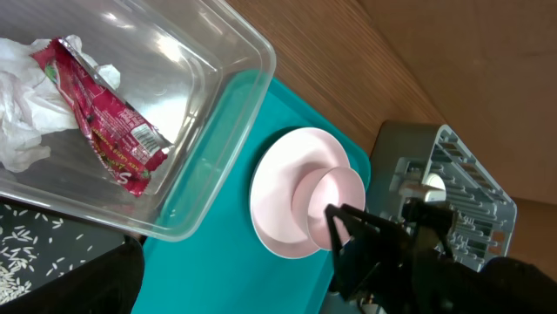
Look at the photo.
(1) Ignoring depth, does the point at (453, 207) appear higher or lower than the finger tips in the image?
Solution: Higher
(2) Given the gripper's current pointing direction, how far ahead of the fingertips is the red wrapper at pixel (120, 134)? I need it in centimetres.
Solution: About 16.8 cm
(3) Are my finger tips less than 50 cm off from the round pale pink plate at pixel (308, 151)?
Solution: Yes
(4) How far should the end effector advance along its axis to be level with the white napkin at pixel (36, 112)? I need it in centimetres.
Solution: About 13.7 cm
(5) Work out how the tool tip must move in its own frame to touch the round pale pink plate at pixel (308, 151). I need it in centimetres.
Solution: 4.2 cm to the right, 10.2 cm down and 30.7 cm forward
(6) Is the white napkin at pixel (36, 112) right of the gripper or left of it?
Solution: Left
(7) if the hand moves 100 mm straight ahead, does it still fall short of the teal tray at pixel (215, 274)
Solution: Yes
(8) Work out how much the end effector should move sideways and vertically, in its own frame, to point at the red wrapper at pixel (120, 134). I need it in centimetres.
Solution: 14.5 cm to the left and 2.2 cm down
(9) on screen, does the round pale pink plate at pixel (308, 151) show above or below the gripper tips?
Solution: Above
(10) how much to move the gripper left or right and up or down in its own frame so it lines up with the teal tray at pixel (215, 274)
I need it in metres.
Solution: 0.081 m to the left and 0.214 m down
